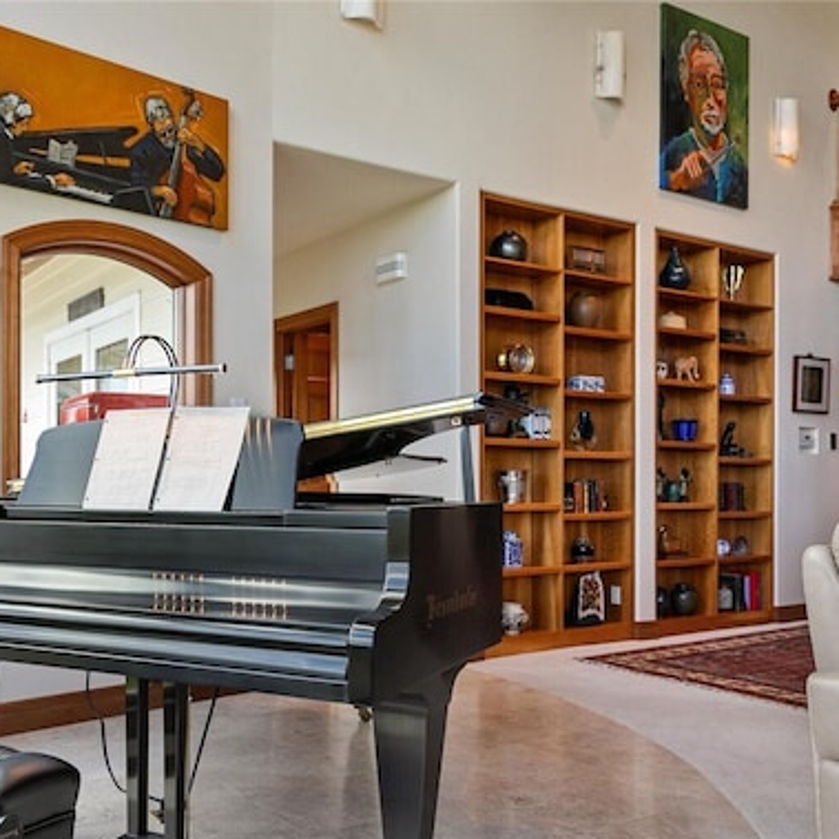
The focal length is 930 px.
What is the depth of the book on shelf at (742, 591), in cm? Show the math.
Endpoints: (718, 591), (760, 591)
Actual size ≈ 30.7 cm
Size in the image = 760 − 718 = 42 px
Distance from the camera = focal length × actual size / size in the image = 930 × 30.7 / 42 = 679.8 cm
